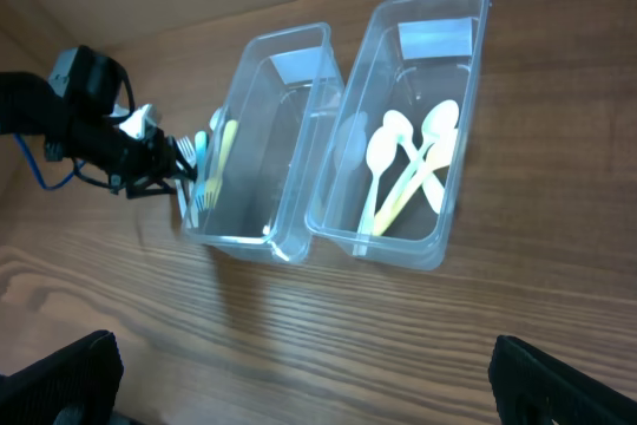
How far sideways must you move the gripper to be aligned with the white spoon near column 382, row 143, in cm? Number only. Use signs: + is right.
9.5

What is the depth value of the white spoon near column 382, row 143, in cm? Number only.
47.8

